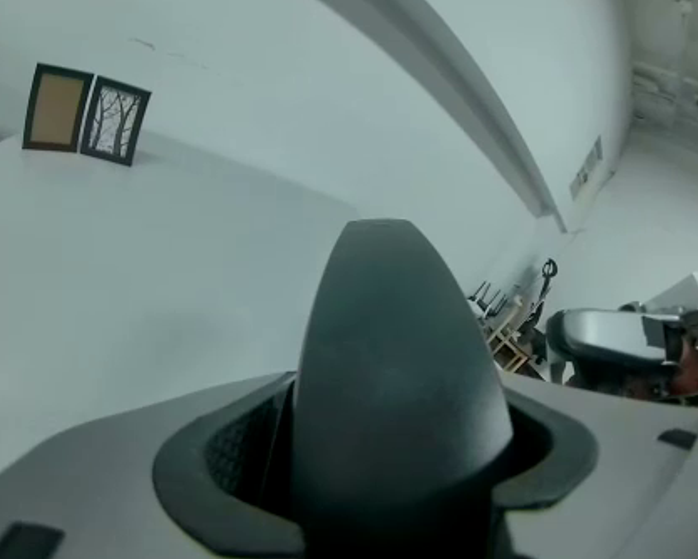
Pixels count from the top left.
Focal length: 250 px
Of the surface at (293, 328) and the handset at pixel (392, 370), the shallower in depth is the handset at pixel (392, 370).
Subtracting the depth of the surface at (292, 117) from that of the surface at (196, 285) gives -38.9 cm.
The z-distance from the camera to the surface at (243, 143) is 67.1 cm.
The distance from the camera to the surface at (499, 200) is 134.3 cm.
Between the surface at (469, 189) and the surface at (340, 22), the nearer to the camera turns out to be the surface at (340, 22).
